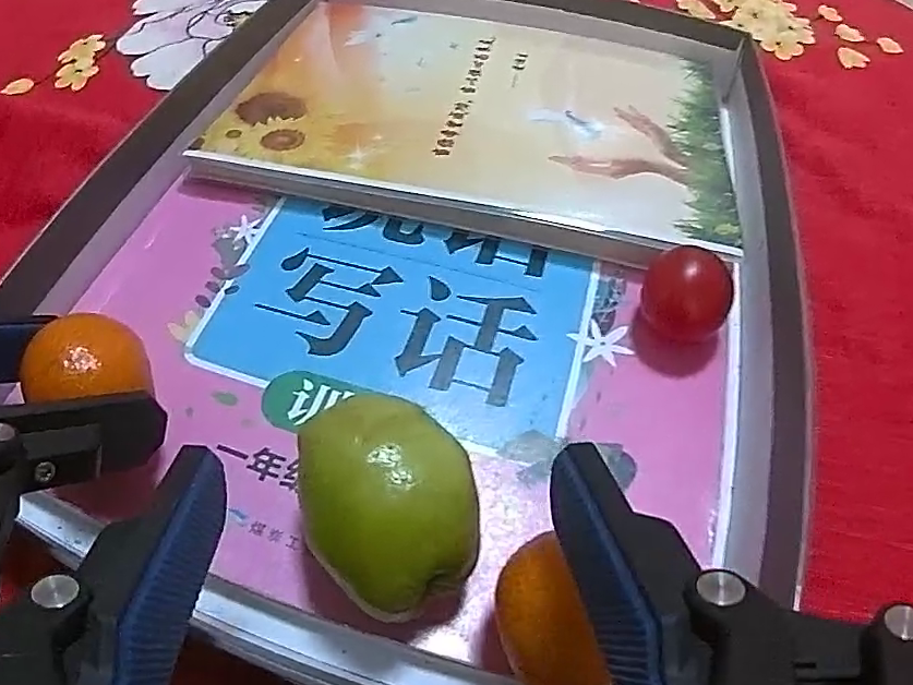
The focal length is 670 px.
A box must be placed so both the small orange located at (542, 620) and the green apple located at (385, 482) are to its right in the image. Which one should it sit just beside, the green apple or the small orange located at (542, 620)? the green apple
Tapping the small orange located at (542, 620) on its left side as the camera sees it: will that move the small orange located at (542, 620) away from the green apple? yes
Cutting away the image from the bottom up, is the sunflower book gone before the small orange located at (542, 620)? no
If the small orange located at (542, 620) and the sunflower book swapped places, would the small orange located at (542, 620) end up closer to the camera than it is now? no
